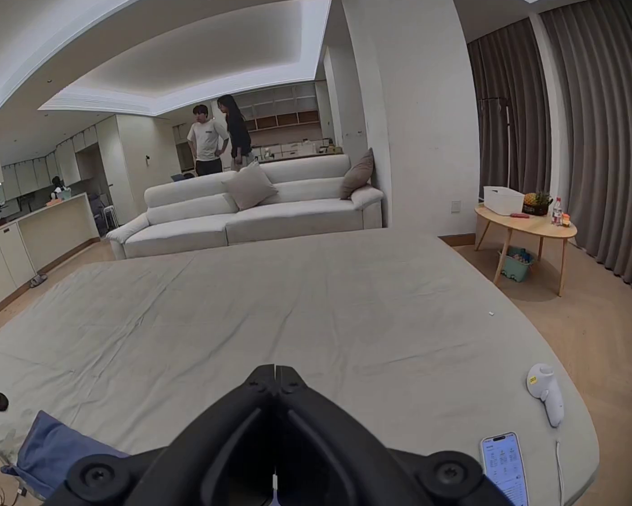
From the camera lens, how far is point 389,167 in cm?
179.4

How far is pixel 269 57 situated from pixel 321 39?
145.7 cm

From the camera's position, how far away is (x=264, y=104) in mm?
5091

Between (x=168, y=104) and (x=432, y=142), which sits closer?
(x=432, y=142)

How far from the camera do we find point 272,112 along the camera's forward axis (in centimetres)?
517.5

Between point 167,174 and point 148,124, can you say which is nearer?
point 148,124

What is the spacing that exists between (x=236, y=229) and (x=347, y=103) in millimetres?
2604

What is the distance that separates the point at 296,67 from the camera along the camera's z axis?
4.47m

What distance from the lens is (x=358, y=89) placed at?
324.6cm

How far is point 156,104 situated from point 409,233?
6365 mm

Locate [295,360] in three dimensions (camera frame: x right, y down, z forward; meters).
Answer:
(-0.038, 0.220, 0.494)

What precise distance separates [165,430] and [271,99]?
6085mm

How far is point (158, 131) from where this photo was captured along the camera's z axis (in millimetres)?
5121

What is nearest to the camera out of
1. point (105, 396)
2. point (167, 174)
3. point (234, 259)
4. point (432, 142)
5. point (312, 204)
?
point (105, 396)

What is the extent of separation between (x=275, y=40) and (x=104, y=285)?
4082mm

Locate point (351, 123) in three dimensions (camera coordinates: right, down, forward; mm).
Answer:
(569, -1870, 3456)

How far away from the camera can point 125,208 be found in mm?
4233

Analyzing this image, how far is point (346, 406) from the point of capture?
0.39m

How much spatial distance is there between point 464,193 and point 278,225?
1551mm

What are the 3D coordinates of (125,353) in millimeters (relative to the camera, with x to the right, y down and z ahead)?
(-475, 260, 493)

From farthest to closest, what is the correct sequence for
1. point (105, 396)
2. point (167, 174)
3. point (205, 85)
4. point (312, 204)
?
point (167, 174) > point (205, 85) > point (312, 204) > point (105, 396)

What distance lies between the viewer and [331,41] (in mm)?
2821

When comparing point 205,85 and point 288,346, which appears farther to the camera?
point 205,85
